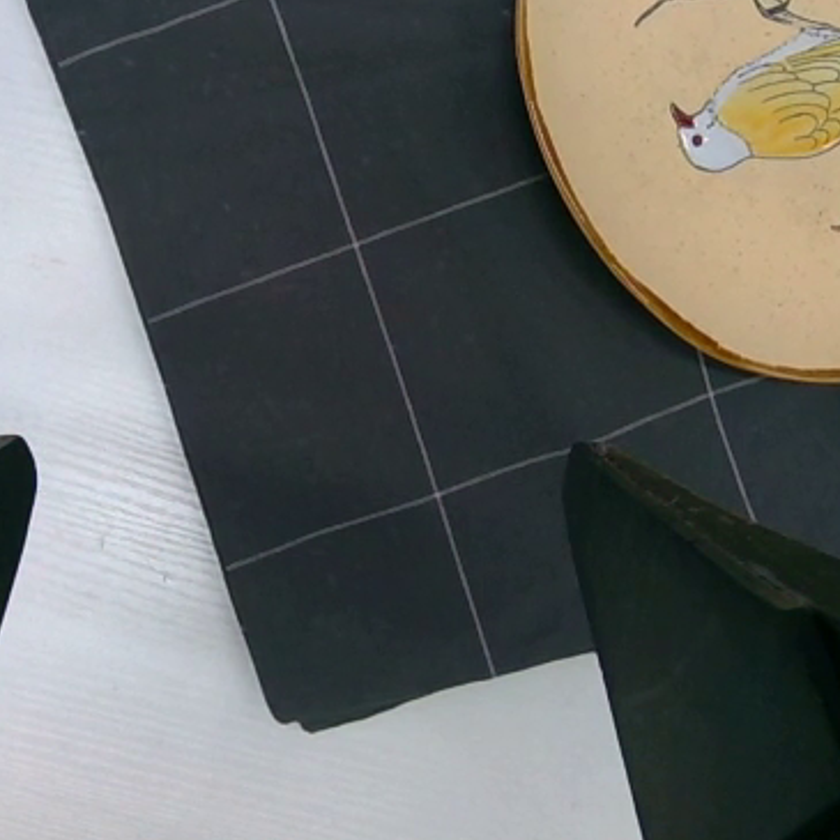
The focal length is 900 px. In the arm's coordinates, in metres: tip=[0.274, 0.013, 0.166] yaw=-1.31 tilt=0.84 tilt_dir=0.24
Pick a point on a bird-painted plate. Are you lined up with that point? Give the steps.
Bird-painted plate: pixel (797, 17)
Where the gripper would land if lowered straight down: (304, 387)
Offset right in the picture: about 0.155 m
Offset up in the picture: about 0.119 m
Picture right, in the arm's axes = (cos(yaw), sin(yaw)) = (cos(-1.31), sin(-1.31)) = (0.258, -0.966)
Picture up, in the arm's axes = (-sin(yaw), cos(yaw)) = (0.966, 0.258)
Move = offset right * picture right + offset up * picture up = 0.155 * (0.258, -0.966) + 0.119 * (0.966, 0.258) = (0.155, -0.119) m
Goal = tip + move = (0.274, 0.013) + (0.155, -0.119) = (0.429, -0.106) m
Distance to move = sqrt(0.155^2 + (-0.119)^2) = 0.195 m
Lined up (within 0.02 m)? 0.195 >= 0.02, so no
